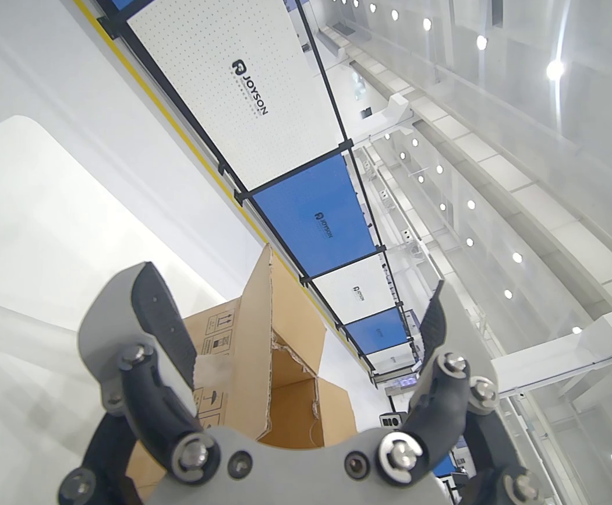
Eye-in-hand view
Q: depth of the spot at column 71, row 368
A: 30.2cm.
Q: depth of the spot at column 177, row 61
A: 189.8cm.
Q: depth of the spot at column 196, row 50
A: 187.3cm.
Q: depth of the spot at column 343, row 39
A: 1004.5cm.
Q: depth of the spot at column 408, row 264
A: 796.2cm.
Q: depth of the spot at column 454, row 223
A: 885.0cm.
